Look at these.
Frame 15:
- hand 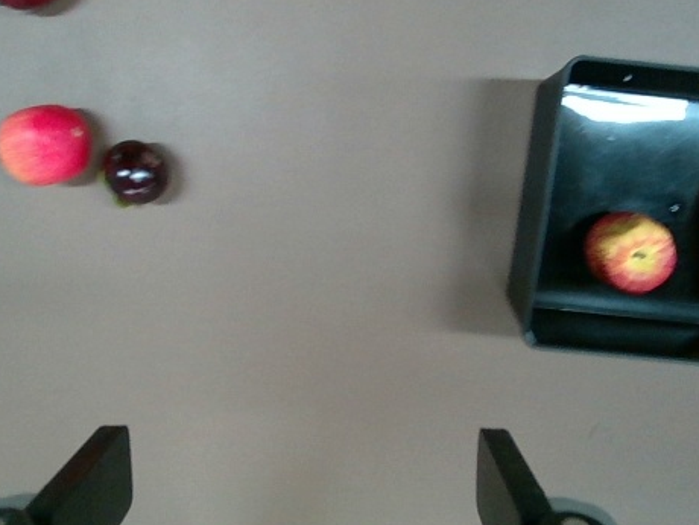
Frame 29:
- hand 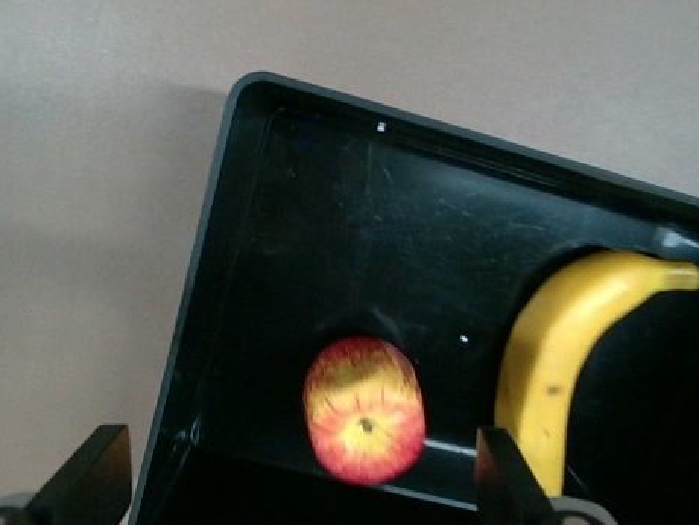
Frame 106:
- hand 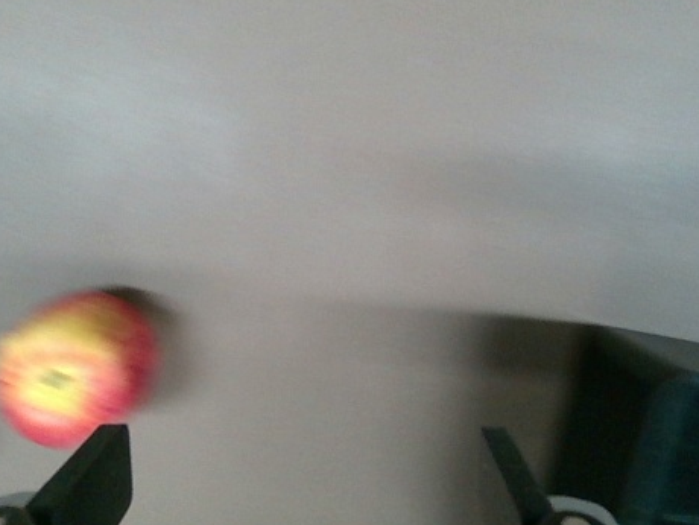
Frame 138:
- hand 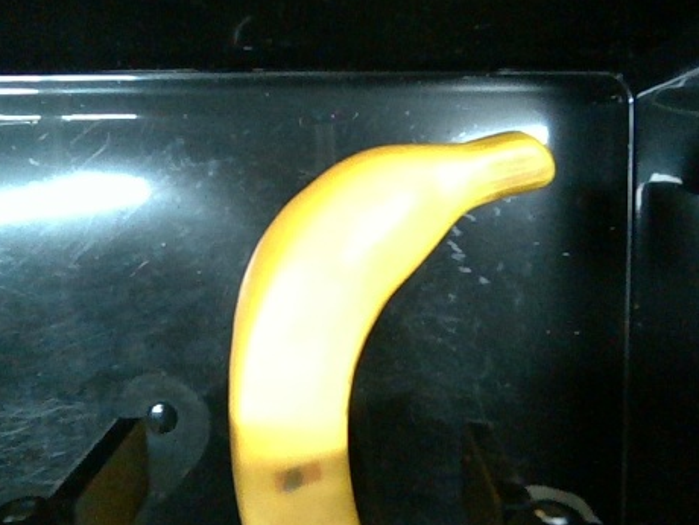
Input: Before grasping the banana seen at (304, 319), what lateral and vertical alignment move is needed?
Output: right: 0.001m and up: 0.043m
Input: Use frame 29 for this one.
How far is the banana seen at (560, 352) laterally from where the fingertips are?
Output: right: 0.134m
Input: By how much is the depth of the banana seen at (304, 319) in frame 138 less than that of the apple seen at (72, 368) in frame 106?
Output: 0.124m
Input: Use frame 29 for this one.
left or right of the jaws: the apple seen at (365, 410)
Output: right
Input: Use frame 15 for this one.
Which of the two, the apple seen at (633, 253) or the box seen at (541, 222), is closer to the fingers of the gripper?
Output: the box
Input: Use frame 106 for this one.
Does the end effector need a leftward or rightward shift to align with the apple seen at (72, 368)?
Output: left
